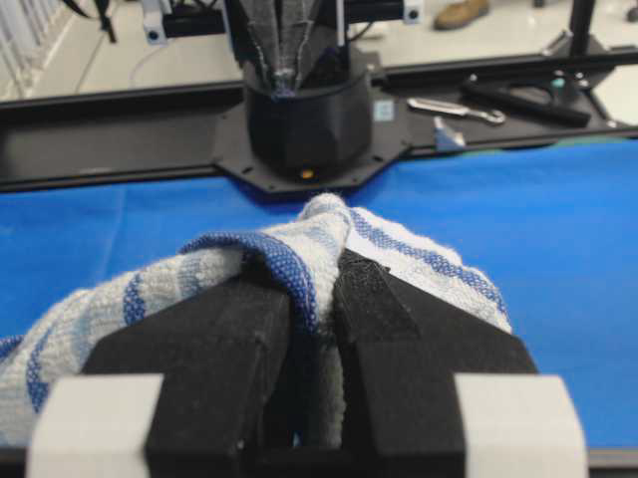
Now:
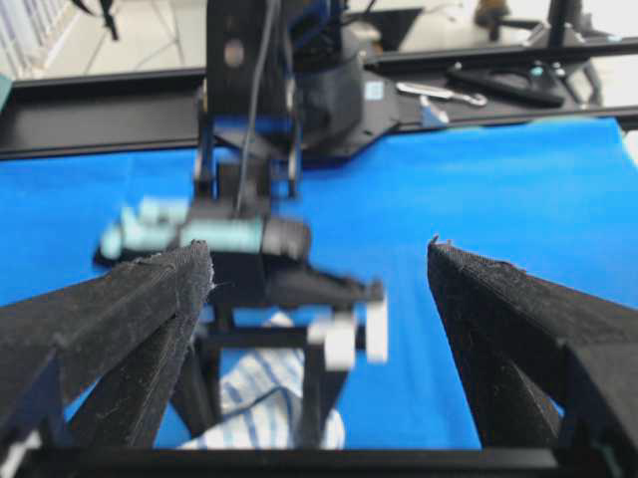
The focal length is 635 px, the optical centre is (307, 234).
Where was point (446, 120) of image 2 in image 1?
[462, 144]
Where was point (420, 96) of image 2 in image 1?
[433, 115]
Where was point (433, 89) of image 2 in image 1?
[447, 105]
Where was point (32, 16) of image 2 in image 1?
[29, 15]
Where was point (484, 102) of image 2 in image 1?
[503, 119]
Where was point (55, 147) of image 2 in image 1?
[42, 178]
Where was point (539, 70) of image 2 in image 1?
[561, 81]
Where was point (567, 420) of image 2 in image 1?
on the gripper
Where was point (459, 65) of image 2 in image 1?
[474, 77]
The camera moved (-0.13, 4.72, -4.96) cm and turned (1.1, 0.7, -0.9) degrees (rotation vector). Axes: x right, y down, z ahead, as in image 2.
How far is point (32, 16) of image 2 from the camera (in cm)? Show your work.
In image 1: (29, 15)
Lens distortion: small
Corrected for the turn = (29, 15) rotated by (-1.1, -0.7, 0.9) degrees = (25, 23)
Parallax in x = 25 - 32 = -7 px, too small to triangulate
Estimated depth ~ 244.2 cm
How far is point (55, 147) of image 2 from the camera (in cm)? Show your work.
In image 1: (42, 178)
Lens distortion: small
Corrected for the turn = (42, 178) rotated by (-1.1, -0.7, 0.9) degrees = (34, 186)
Parallax in y = 186 - 147 = 39 px
Pixels from centre = 186 - 234 = -48 px
Depth = (focal length * move down - pixels from centre * move ahead) / parallax = (635 * 4.72 - (-48) * (-4.96)) / 39 = (2997.2 - 238.08) / 39 = 2759.12 / 39 = 70.7 cm
